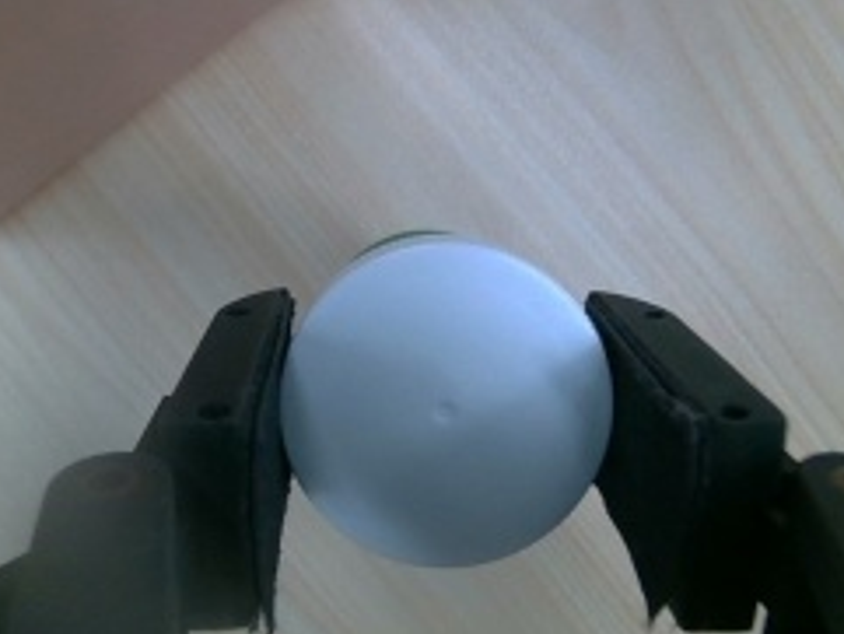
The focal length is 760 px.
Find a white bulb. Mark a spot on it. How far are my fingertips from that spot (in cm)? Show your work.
Where the fingertips would meet: pixel (430, 348), depth ≈ 11.2 cm
White bulb: pixel (446, 369), depth ≈ 8.7 cm
Forward = object depth - fingertip depth = 8.7 - 11.2 = -2.5 cm
Right of the fingertips ≈ 0.0 cm
Down from the fingertips ≈ 0.1 cm
Straight-line distance = √(forward² + right² + down²) = √((-2.5)² + 0.0² + 0.1²) = 2.5 cm
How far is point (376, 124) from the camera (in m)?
0.200
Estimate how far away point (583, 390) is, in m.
0.088
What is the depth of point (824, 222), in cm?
20.4
